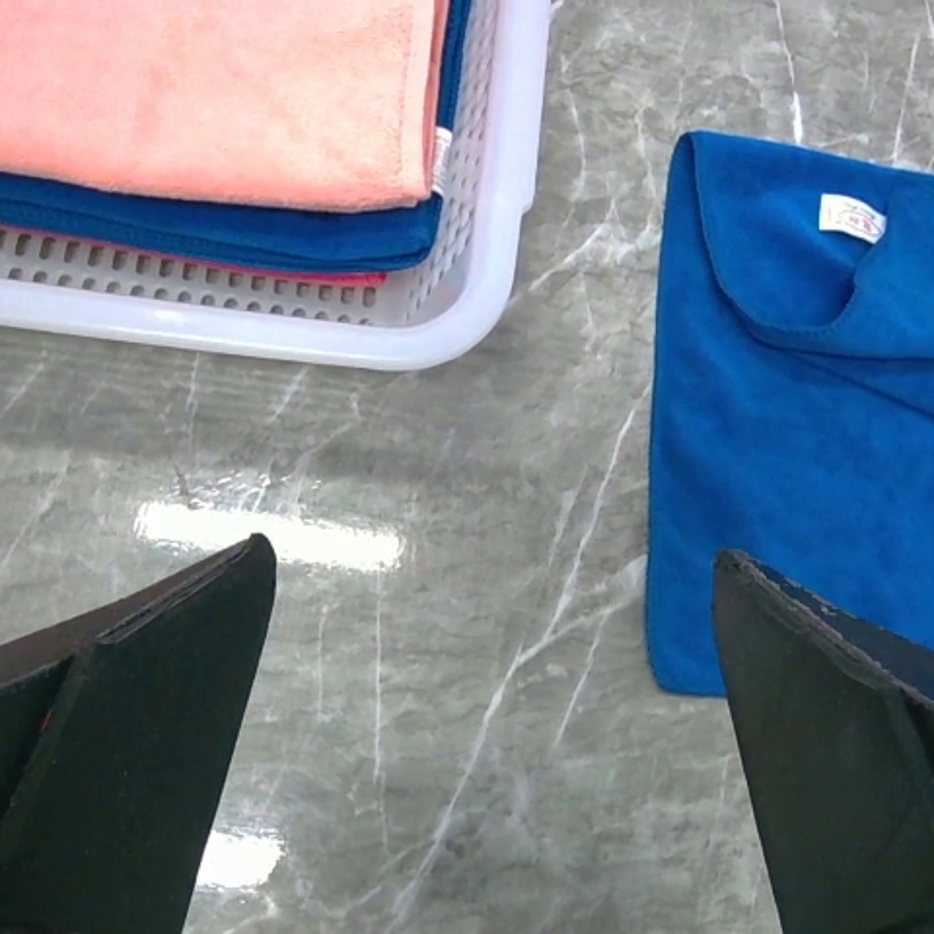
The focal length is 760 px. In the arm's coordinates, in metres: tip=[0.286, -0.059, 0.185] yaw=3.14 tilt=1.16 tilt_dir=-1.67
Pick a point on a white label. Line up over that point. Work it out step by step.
White label: pixel (845, 215)
Going straight down, the gripper lands at: (420, 625)
Offset right in the picture ≈ 0.208 m
Offset up in the picture ≈ 0.212 m
Picture right, in the arm's axes = (cos(yaw), sin(yaw)) = (cos(3.14), sin(3.14)) = (-1.000, 0.002)
Picture up, in the arm's axes = (-sin(yaw), cos(yaw)) = (-0.002, -1.000)
Move = offset right × picture right + offset up × picture up = 0.208 × (-1.000, 0.002) + 0.212 × (-0.002, -1.000) = (-0.208, -0.212) m
Goal = tip + move = (0.286, -0.059) + (-0.208, -0.212) = (0.078, -0.271) m
Length of the move = √((-0.208)² + (-0.212)²) = 0.297 m
Lined up before moving (within 0.02 m)? 0.297 ≥ 0.02, so no
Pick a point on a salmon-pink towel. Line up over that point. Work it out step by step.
Salmon-pink towel: pixel (240, 102)
Going straight down, the gripper lands at: (420, 625)
Offset right in the picture ≈ -0.077 m
Offset up in the picture ≈ 0.172 m
Picture right, in the arm's axes = (cos(yaw), sin(yaw)) = (cos(3.14), sin(3.14)) = (-1.000, 0.002)
Picture up, in the arm's axes = (-sin(yaw), cos(yaw)) = (-0.002, -1.000)
Move = offset right × picture right + offset up × picture up = -0.077 × (-1.000, 0.002) + 0.172 × (-0.002, -1.000) = (0.077, -0.172) m
Goal = tip + move = (0.286, -0.059) + (0.077, -0.172) = (0.363, -0.231) m
Length of the move = √(0.077² + (-0.172)²) = 0.188 m
Lined up before moving (within 0.02 m)? 0.188 ≥ 0.02, so no
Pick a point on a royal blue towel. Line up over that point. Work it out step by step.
Royal blue towel: pixel (894, 419)
Going straight down, the gripper lands at: (420, 625)
Offset right in the picture ≈ 0.226 m
Offset up in the picture ≈ 0.104 m
Picture right, in the arm's axes = (cos(yaw), sin(yaw)) = (cos(3.14), sin(3.14)) = (-1.000, 0.002)
Picture up, in the arm's axes = (-sin(yaw), cos(yaw)) = (-0.002, -1.000)
Move = offset right × picture right + offset up × picture up = 0.226 × (-1.000, 0.002) + 0.104 × (-0.002, -1.000) = (-0.226, -0.104) m
Goal = tip + move = (0.286, -0.059) + (-0.226, -0.104) = (0.060, -0.163) m
Length of the move = √((-0.226)² + (-0.104)²) = 0.249 m
Lined up before moving (within 0.02 m)? 0.249 ≥ 0.02, so no
